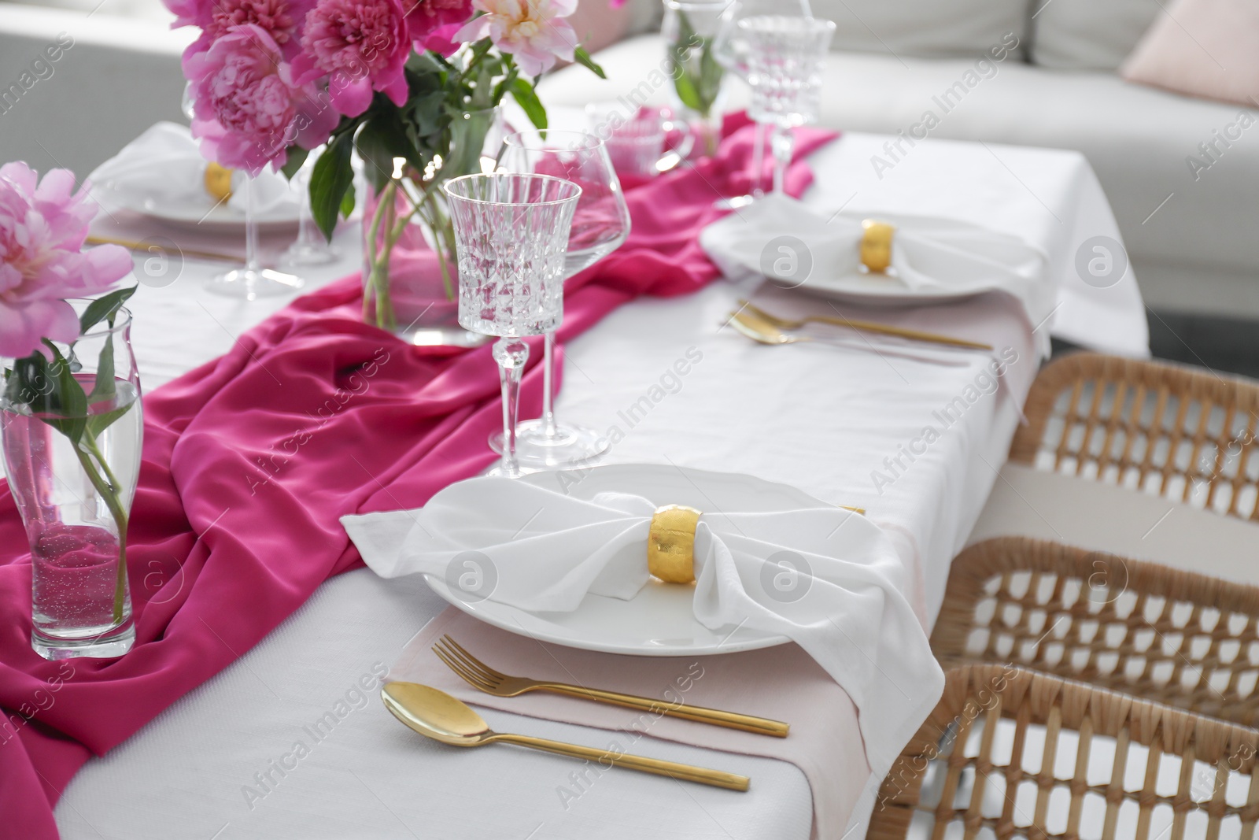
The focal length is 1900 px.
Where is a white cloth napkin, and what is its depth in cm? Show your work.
Position in the image: (724, 573)
Opposite edges: (346, 518), (925, 638)
Apparent size = sqrt((925 - 346)^2 + (638 - 518)^2) = 591 px
Actual size ≈ 33.4 cm
Distance = focal length * actual size / apparent size = 1900 * 33.4 / 591 = 107.4 cm
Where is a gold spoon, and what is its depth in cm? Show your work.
Position in the image: (478, 733)
Opposite edges: (381, 698), (746, 789)
Apparent size = sqrt((746 - 381)^2 + (789 - 698)^2) = 376 px
Actual size ≈ 19.6 cm
Distance = focal length * actual size / apparent size = 1900 * 19.6 / 376 = 99.0 cm
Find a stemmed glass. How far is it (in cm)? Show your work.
Position in the image: (581, 253)
Opposite edges: (553, 468), (576, 132)
Apparent size = sqrt((576 - 553)^2 + (468 - 132)^2) = 337 px
Actual size ≈ 23.6 cm
Distance = focal length * actual size / apparent size = 1900 * 23.6 / 337 = 133.1 cm
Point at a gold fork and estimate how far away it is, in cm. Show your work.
Position in the image: (614, 698)
Opposite edges: (433, 650), (786, 733)
Apparent size = sqrt((786 - 433)^2 + (733 - 650)^2) = 363 px
Actual size ≈ 19.4 cm
Distance = focal length * actual size / apparent size = 1900 * 19.4 / 363 = 101.5 cm
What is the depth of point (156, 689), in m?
0.994
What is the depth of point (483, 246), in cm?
118.7
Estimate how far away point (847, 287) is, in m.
1.552
